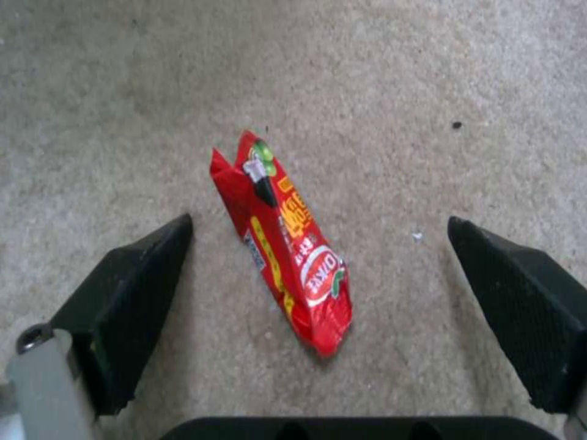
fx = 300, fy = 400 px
Which is farther out, pixel (492,104) or pixel (25,184)? Answer: Pixel (492,104)
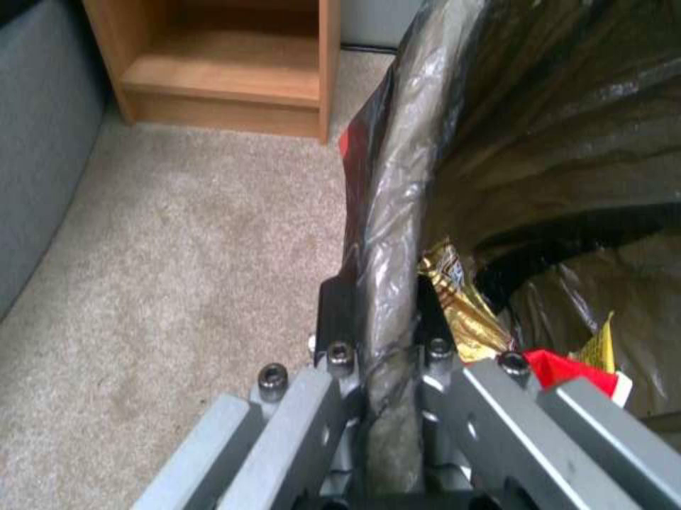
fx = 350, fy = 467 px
Which is farther out, pixel (286,246) or pixel (303,61)? Answer: Pixel (303,61)
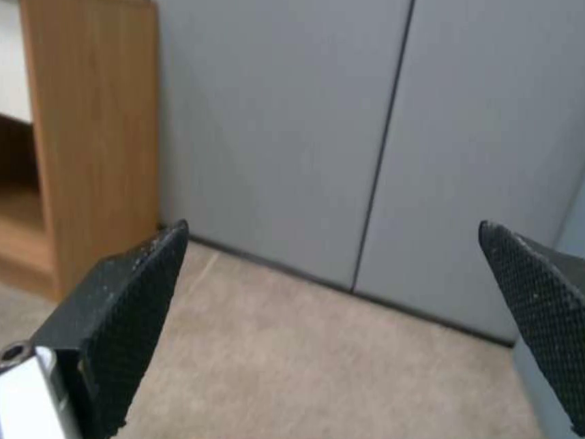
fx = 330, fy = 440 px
Which is farther out, pixel (403,382) or pixel (38,220)? Answer: Pixel (38,220)
